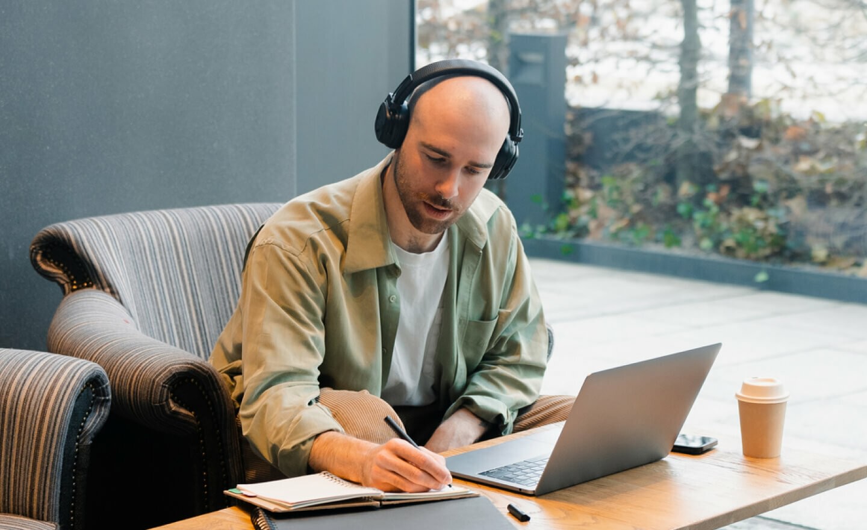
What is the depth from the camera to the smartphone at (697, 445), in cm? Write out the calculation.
Edge pixels: (675, 441), (716, 445)
Actual size across the view ≈ 6.9 cm
Apparent size = √((716 − 675)² + (445 − 441)²) = 41 px
Focal length ≈ 1920 px
Distance from the camera = focal length × actual size / apparent size = 1920 × 6.9 / 41 = 323.1 cm
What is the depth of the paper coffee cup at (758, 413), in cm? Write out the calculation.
Edge pixels: (761, 378), (761, 458)
Actual size across the view ≈ 13.2 cm
Apparent size = 458 − 378 = 80 px
Distance from the camera = focal length × actual size / apparent size = 1920 × 13.2 / 80 = 316.8 cm
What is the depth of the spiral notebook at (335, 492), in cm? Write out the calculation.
Edge pixels: (244, 501), (460, 487)
Actual size across the view ≈ 31.8 cm
Apparent size = √((460 − 244)² + (501 − 487)²) = 216 px
Distance from the camera = focal length × actual size / apparent size = 1920 × 31.8 / 216 = 282.7 cm
